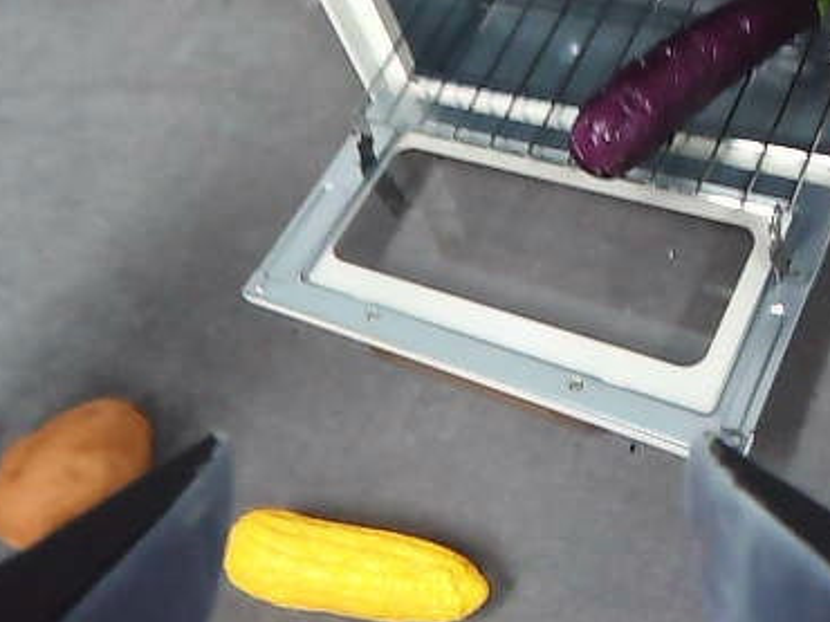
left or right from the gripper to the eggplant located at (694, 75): right
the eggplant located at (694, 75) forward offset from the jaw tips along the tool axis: 357mm
